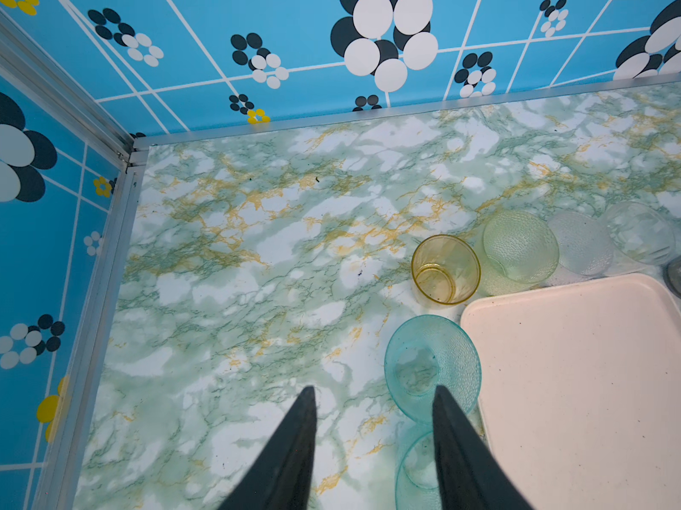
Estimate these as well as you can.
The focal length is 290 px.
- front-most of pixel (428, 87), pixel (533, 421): Pixel (533, 421)
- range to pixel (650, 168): 384mm
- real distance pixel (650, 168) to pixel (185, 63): 717mm
